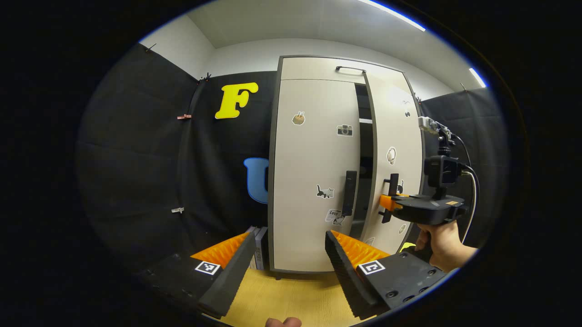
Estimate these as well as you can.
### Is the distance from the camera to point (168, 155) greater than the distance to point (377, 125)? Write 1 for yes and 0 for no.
1

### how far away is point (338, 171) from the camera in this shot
Point (338, 171) has a depth from the camera of 40.8 centimeters.

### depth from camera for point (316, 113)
From where the picture was taken, point (316, 113) is about 41.2 centimeters away.

